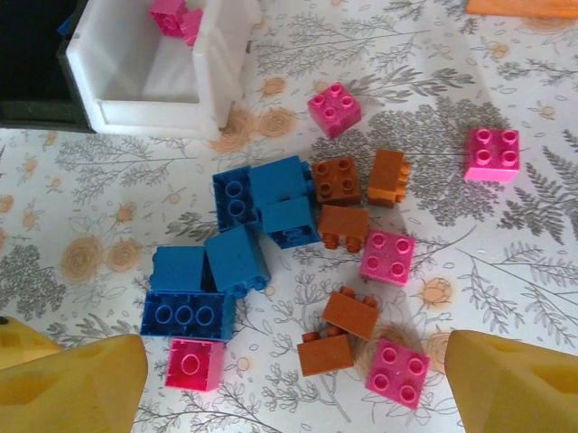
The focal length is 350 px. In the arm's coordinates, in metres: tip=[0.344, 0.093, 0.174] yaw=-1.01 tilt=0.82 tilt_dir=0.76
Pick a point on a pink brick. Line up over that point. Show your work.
Pink brick: pixel (397, 373)
Spot straight below the gripper: (339, 349)
Gap right in the picture: about 0.032 m
Gap up in the picture: about -0.014 m
Picture right, in the arm's axes = (cos(yaw), sin(yaw)) = (cos(-1.01), sin(-1.01)) = (0.532, -0.847)
Picture up, in the arm's axes = (-sin(yaw), cos(yaw)) = (0.847, 0.532)
Move = gap right * picture right + gap up * picture up = 0.032 * (0.532, -0.847) + (-0.014) * (0.847, 0.532) = (0.005, -0.035) m
Target = tip + move = (0.344, 0.093) + (0.005, -0.035) = (0.349, 0.058) m
Length of the move = sqrt(0.005^2 + (-0.035)^2) = 0.035 m
Already lined up (within 0.02 m)? 0.035 >= 0.02, so no
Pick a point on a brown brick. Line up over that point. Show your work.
Brown brick: pixel (326, 353)
Spot straight below the gripper: (339, 349)
Gap right in the picture: about -0.008 m
Gap up in the picture: about -0.002 m
Picture right, in the arm's axes = (cos(yaw), sin(yaw)) = (cos(-1.01), sin(-1.01)) = (0.532, -0.847)
Picture up, in the arm's axes = (-sin(yaw), cos(yaw)) = (0.847, 0.532)
Move = gap right * picture right + gap up * picture up = -0.008 * (0.532, -0.847) + (-0.002) * (0.847, 0.532) = (-0.006, 0.006) m
Target = tip + move = (0.344, 0.093) + (-0.006, 0.006) = (0.338, 0.099) m
Length of the move = sqrt((-0.006)^2 + 0.006^2) = 0.008 m
Already lined up (within 0.02 m)? 0.008 < 0.02, so yes
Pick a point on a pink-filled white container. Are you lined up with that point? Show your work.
Pink-filled white container: pixel (153, 72)
Spot straight below the gripper: (339, 349)
Gap right in the picture: about -0.173 m
Gap up in the picture: about 0.264 m
Picture right, in the arm's axes = (cos(yaw), sin(yaw)) = (cos(-1.01), sin(-1.01)) = (0.532, -0.847)
Picture up, in the arm's axes = (-sin(yaw), cos(yaw)) = (0.847, 0.532)
Move = gap right * picture right + gap up * picture up = -0.173 * (0.532, -0.847) + 0.264 * (0.847, 0.532) = (0.132, 0.287) m
Target = tip + move = (0.344, 0.093) + (0.132, 0.287) = (0.476, 0.380) m
Length of the move = sqrt(0.132^2 + 0.287^2) = 0.316 m
Lined up (within 0.02 m)? 0.316 >= 0.02, so no
